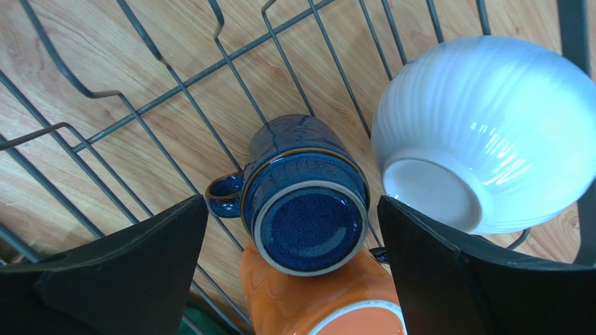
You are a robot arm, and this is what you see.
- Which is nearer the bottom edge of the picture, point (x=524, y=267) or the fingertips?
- Point (x=524, y=267).
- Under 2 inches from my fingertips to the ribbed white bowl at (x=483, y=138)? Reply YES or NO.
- NO.
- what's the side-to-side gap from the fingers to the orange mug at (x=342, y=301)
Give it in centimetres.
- 2.3 centimetres right.
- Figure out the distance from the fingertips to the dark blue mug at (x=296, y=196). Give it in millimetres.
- 26 millimetres.
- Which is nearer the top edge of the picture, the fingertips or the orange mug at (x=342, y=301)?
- The fingertips.
